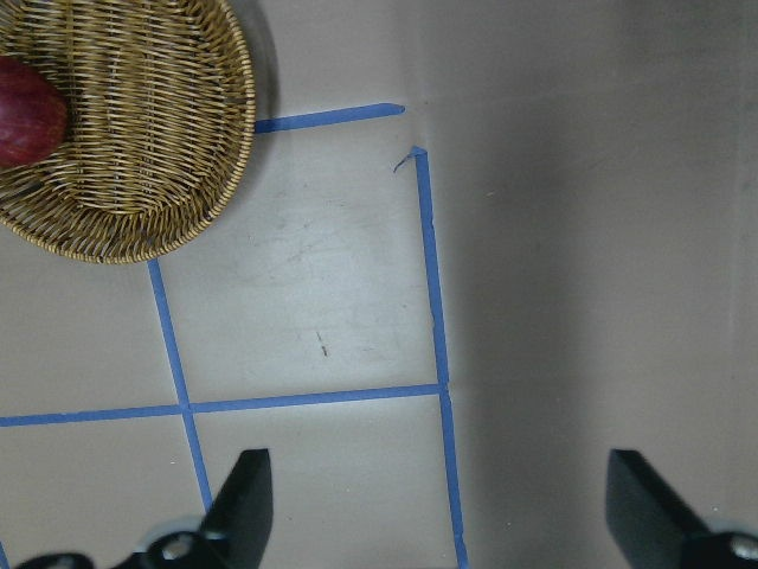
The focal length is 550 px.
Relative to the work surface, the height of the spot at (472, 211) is 0 mm.
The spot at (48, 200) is 16 mm above the work surface.
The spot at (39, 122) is 52 mm above the work surface.
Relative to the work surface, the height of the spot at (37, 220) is 28 mm.
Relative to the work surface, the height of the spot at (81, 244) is 30 mm.
